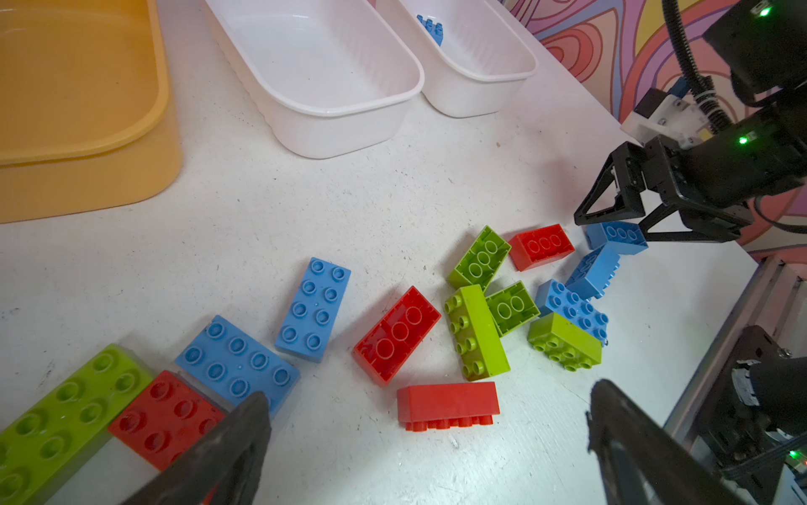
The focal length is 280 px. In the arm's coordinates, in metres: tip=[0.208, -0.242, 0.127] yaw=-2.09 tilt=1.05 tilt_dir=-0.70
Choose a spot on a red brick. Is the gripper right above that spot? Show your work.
Red brick: at (448, 405)
Spot straight below the gripper: (350, 425)
Error right in the picture ≈ 0.057 m
Error up in the picture ≈ 0.009 m
Picture right, in the arm's axes = (cos(yaw), sin(yaw)) = (cos(-2.09), sin(-2.09)) = (-0.496, -0.868)
Picture up, in the arm's axes = (-sin(yaw), cos(yaw)) = (0.868, -0.496)
Move = error right × picture right + error up × picture up = 0.057 × (-0.496, -0.868) + 0.009 × (0.868, -0.496) = (-0.020, -0.054) m
Target = tip + move = (0.208, -0.242) + (-0.020, -0.054) = (0.188, -0.296) m
Distance to move = √((-0.020)² + (-0.054)²) = 0.058 m
Lined up (within 0.02 m)? 0.058 ≥ 0.02, so no
